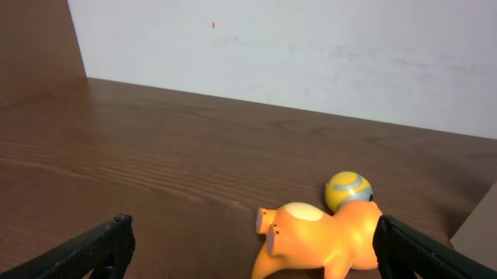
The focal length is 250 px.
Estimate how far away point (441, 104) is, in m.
0.547
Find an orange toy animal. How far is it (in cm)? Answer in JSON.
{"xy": [314, 240], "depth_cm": 22.0}
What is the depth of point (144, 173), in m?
0.367
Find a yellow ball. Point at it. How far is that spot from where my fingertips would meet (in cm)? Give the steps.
Where the fingertips would meet: at (247, 229), depth ≈ 9.5 cm
Yellow ball: at (349, 188), depth ≈ 29.9 cm
Ahead = object depth − fingertip depth = 29.9 − 9.5 = 20.4 cm
Right of the fingertips ≈ 11.9 cm
Down from the fingertips ≈ 2.4 cm
Distance = √(ahead² + right² + down²) = √(20.4² + 11.9² + 2.4²) = 23.7 cm
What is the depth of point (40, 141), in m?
0.409
